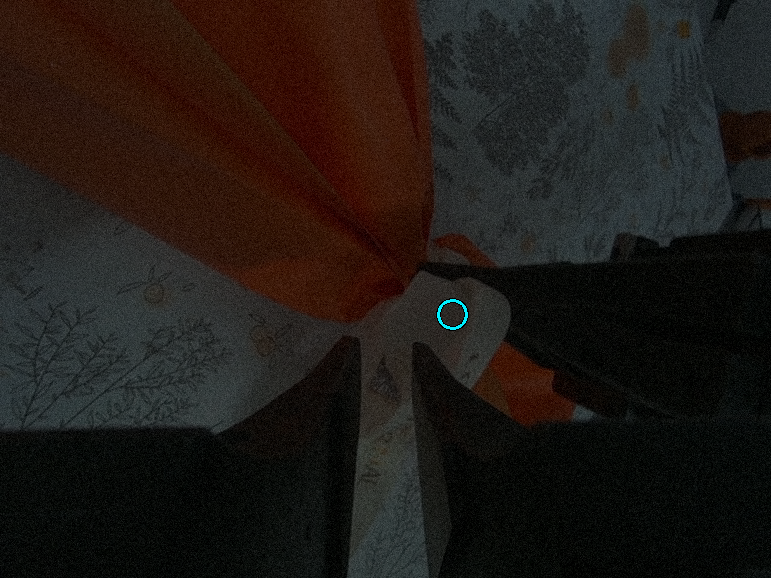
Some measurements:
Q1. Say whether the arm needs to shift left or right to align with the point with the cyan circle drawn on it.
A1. right

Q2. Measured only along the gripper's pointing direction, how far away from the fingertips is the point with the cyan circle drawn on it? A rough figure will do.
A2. Around 2 cm forward.

